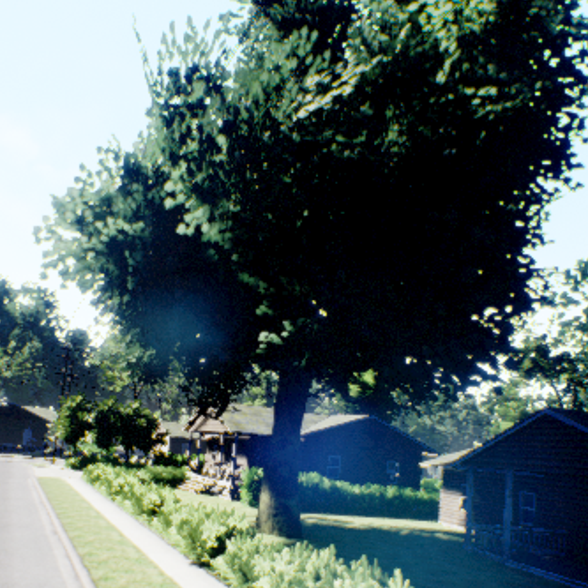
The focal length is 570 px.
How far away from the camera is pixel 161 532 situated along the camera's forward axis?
17.8 meters

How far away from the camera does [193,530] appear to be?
14958 millimetres

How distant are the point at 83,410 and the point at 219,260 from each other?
3527 centimetres

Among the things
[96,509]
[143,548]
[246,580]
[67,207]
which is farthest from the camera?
[96,509]

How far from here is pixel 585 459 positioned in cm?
1879

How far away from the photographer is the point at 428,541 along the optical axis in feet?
83.0

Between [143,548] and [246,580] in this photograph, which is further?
[143,548]

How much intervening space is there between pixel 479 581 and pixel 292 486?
8.14m

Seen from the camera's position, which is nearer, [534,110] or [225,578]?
[225,578]

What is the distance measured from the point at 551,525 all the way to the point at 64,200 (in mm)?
25042

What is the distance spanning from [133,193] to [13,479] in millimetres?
22591

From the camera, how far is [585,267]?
37.0m

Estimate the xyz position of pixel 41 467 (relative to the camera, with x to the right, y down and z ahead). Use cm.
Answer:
(-2253, 1545, 4647)

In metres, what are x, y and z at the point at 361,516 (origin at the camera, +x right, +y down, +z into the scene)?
(4.08, 13.84, 33.55)

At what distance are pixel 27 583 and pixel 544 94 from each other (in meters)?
17.5

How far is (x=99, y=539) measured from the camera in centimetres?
1611

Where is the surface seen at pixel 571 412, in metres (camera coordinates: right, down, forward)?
(9.47, 4.27, 20.14)

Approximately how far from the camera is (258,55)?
24835 mm

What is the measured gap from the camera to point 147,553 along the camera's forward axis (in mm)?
14870

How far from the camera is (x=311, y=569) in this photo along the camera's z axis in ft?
33.8

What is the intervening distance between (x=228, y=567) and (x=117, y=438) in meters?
41.8

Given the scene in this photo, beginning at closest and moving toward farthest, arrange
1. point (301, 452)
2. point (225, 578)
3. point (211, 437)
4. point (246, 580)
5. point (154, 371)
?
point (246, 580) → point (225, 578) → point (154, 371) → point (301, 452) → point (211, 437)

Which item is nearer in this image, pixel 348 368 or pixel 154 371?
pixel 348 368
